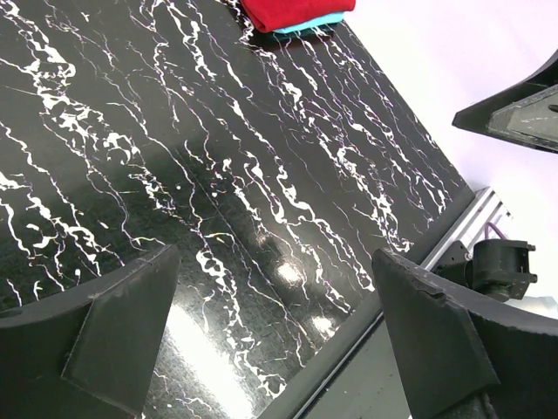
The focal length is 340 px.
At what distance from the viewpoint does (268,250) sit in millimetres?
478

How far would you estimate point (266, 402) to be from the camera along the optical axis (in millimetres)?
409

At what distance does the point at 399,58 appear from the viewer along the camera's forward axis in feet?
2.48

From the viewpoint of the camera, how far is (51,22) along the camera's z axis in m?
0.45

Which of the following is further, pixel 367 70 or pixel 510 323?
pixel 367 70

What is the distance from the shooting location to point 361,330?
506 mm

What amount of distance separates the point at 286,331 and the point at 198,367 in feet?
0.40

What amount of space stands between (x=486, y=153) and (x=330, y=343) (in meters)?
0.56

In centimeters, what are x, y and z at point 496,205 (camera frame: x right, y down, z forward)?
(48.9, -1.6, 76.1)

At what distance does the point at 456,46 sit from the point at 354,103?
0.778 ft

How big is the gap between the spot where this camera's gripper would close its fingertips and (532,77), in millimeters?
305

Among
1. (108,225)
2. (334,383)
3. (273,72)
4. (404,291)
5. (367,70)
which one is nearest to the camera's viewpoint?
(404,291)

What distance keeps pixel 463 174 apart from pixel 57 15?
789mm

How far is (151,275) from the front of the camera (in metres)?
0.12

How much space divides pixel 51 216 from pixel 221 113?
0.27 m

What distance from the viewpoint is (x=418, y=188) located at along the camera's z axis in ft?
2.18

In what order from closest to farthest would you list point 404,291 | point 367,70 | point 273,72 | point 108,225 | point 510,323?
point 510,323
point 404,291
point 108,225
point 273,72
point 367,70

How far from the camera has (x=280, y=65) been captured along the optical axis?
0.61 metres

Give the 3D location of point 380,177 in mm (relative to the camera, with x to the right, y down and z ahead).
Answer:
(185, -65, 627)

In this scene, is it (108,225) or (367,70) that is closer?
(108,225)

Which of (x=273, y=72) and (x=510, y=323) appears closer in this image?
(x=510, y=323)

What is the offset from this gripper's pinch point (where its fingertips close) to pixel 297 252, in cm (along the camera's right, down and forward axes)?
(2.7, 3.9, 34.9)

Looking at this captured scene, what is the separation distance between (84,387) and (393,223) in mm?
580

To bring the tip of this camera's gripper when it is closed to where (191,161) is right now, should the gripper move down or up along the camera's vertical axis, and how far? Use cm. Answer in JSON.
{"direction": "up", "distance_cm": 9.1}

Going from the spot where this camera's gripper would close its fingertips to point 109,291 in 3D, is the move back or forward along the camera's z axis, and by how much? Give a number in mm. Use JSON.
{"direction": "back", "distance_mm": 57}

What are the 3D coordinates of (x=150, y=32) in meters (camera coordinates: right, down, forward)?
(-0.199, -0.275, 0.515)

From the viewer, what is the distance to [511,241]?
19.28 inches
